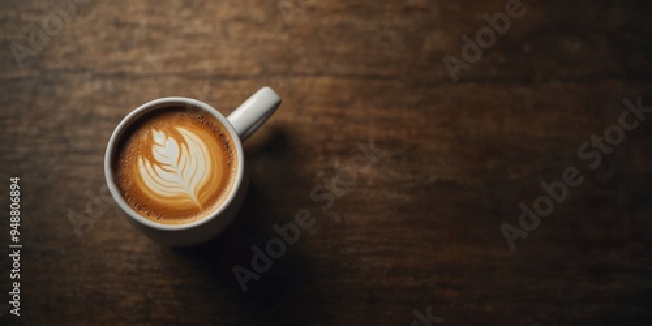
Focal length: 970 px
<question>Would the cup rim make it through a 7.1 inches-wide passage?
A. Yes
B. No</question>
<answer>A. Yes</answer>
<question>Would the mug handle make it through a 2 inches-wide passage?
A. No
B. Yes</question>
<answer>B. Yes</answer>
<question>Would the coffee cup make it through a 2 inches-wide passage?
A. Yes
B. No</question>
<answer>B. No</answer>
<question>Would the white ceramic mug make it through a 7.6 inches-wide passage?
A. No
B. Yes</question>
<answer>B. Yes</answer>
